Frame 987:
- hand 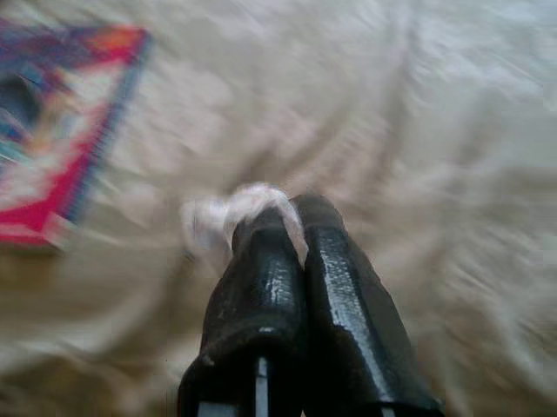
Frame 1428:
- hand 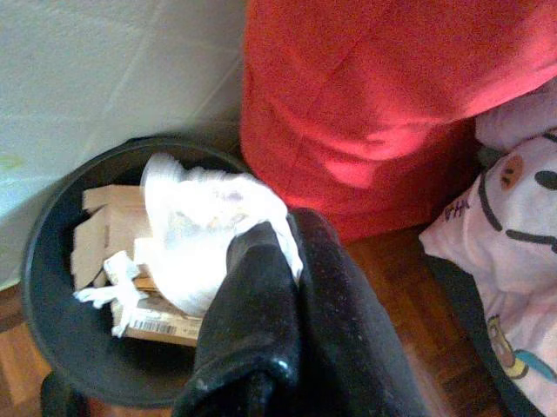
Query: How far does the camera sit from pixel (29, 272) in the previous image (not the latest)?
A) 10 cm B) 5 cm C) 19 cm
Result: C
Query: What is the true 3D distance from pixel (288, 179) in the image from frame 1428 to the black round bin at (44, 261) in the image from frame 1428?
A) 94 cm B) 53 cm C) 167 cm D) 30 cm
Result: D
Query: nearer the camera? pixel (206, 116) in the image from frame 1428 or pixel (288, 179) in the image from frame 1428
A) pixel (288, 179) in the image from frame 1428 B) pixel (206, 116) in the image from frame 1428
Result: A
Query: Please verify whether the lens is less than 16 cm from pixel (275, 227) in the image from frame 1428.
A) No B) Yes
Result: B
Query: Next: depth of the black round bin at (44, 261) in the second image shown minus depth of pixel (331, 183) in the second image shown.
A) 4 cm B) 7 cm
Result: B
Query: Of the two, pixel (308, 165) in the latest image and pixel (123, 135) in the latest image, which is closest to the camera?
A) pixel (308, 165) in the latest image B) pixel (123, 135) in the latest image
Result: A
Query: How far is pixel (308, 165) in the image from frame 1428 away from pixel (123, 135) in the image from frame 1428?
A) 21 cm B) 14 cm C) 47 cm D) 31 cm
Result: A
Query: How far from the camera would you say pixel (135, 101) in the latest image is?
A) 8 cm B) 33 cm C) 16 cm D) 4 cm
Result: B
